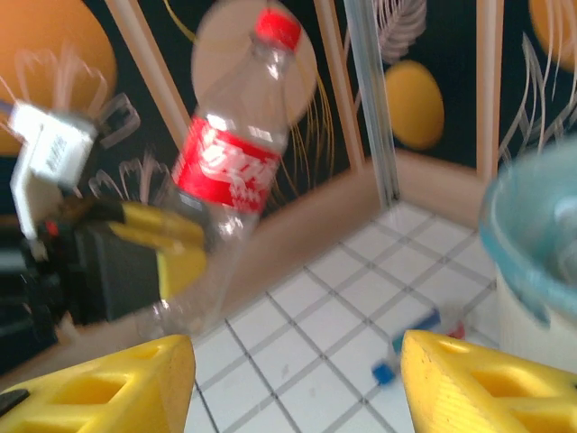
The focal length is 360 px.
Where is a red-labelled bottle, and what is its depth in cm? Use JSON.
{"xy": [227, 164], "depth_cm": 22.5}
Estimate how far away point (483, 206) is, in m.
0.334
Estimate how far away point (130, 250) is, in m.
0.208
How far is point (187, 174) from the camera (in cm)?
23.2
